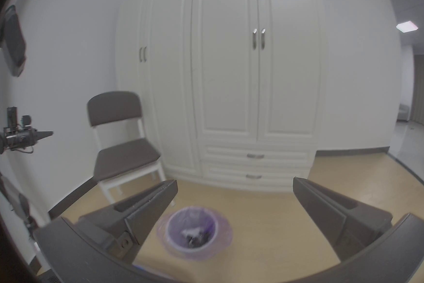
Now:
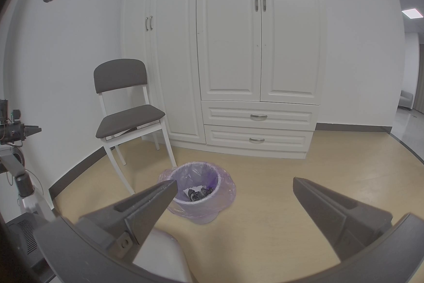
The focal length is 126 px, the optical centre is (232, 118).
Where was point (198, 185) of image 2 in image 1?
[195, 227]
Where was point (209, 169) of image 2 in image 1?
[206, 215]
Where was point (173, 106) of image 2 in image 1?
[169, 141]
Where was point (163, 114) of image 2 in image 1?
[159, 155]
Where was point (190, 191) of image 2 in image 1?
[188, 237]
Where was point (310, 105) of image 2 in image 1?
[308, 144]
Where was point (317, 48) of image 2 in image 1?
[316, 86]
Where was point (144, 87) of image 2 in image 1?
[139, 120]
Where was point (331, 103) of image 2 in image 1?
[328, 130]
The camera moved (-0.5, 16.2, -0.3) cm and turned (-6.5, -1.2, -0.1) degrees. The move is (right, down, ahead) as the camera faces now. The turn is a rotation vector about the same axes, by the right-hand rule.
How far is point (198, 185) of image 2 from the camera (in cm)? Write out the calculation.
Same point in image 1: (195, 227)
Lens distortion: too large to triangulate
Depth ~ 55.6 cm
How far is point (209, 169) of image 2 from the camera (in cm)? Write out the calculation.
Same point in image 1: (206, 215)
Lens distortion: too large to triangulate
Depth ~ 54.7 cm
